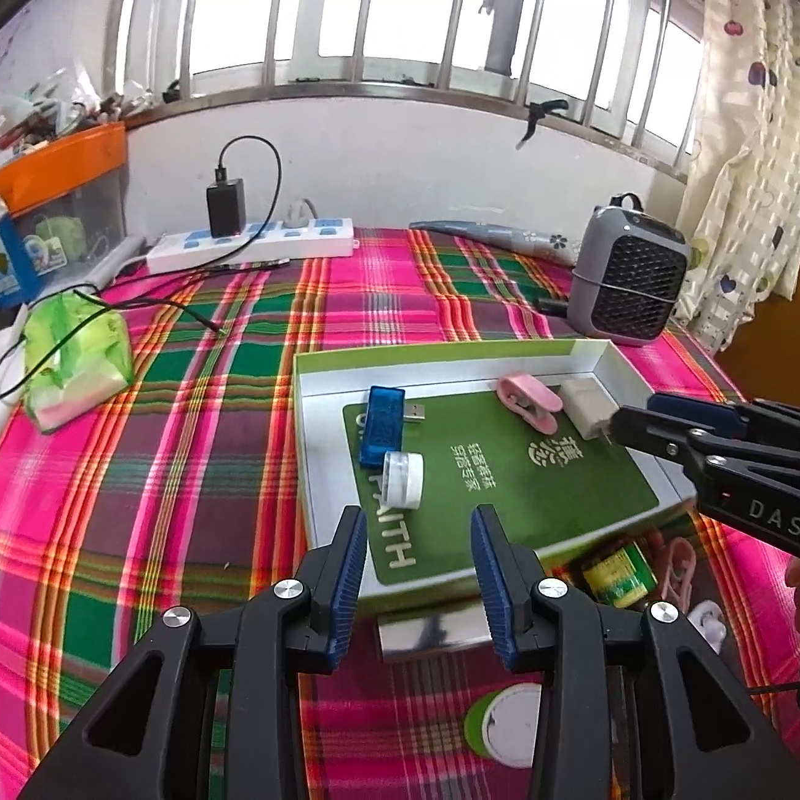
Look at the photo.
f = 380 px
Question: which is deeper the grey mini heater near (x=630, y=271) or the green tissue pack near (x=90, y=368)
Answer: It would be the grey mini heater.

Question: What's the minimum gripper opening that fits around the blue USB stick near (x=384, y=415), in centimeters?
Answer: Looks like 2.1 centimeters.

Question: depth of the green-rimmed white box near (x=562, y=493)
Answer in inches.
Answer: The camera is 8.3 inches from the green-rimmed white box near (x=562, y=493).

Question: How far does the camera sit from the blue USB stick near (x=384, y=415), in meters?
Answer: It's roughly 0.215 meters from the lens.

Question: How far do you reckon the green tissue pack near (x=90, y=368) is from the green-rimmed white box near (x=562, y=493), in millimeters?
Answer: It comes to 322 millimeters.

